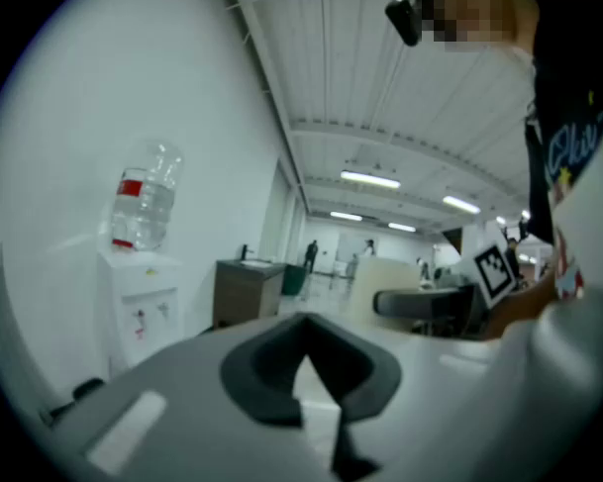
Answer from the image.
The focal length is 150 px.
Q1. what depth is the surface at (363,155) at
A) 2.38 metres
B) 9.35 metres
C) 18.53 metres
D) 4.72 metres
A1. A

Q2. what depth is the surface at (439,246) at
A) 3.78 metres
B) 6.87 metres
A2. A

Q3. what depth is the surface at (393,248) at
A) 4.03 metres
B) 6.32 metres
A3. A

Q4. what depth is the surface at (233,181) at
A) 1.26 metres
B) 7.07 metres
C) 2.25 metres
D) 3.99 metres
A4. A

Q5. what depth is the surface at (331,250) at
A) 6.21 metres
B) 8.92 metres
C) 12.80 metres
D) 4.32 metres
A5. D

